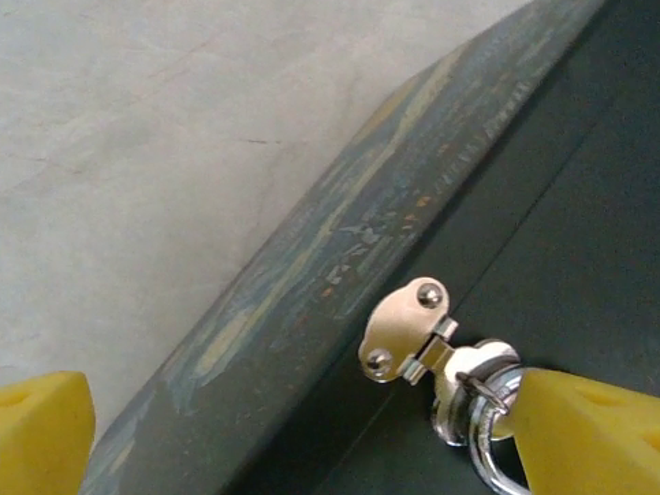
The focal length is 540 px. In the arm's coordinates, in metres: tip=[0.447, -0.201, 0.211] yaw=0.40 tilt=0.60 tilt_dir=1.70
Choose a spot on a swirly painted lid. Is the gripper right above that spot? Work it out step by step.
Swirly painted lid: pixel (321, 264)
Spot straight below the gripper: (291, 383)
Gap right in the picture ≈ 0.016 m
Gap up in the picture ≈ 0.023 m
Picture right, in the arm's axes = (cos(yaw), sin(yaw)) = (cos(0.40), sin(0.40)) = (0.921, 0.389)
Picture up, in the arm's axes = (-sin(yaw), cos(yaw)) = (-0.389, 0.921)
Move = gap right × picture right + gap up × picture up = 0.016 × (0.921, 0.389) + 0.023 × (-0.389, 0.921) = (0.006, 0.027) m
Target = tip + move = (0.447, -0.201) + (0.006, 0.027) = (0.453, -0.174) m
Length of the move = √(0.006² + 0.027²) = 0.028 m
Lined up (within 0.02 m)? 0.028 ≥ 0.02, so no
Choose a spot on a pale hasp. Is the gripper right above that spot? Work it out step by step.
Pale hasp: pixel (406, 331)
Spot straight below the gripper: (291, 383)
Gap right in the picture ≈ 0.024 m
Gap up in the picture ≈ 0.010 m
Picture right, in the arm's axes = (cos(yaw), sin(yaw)) = (cos(0.40), sin(0.40)) = (0.921, 0.389)
Picture up, in the arm's axes = (-sin(yaw), cos(yaw)) = (-0.389, 0.921)
Move = gap right × picture right + gap up × picture up = 0.024 × (0.921, 0.389) + 0.010 × (-0.389, 0.921) = (0.018, 0.019) m
Target = tip + move = (0.447, -0.201) + (0.018, 0.019) = (0.465, -0.182) m
Length of the move = √(0.018² + 0.019²) = 0.026 m
Lined up (within 0.02 m)? 0.026 ≥ 0.02, so no
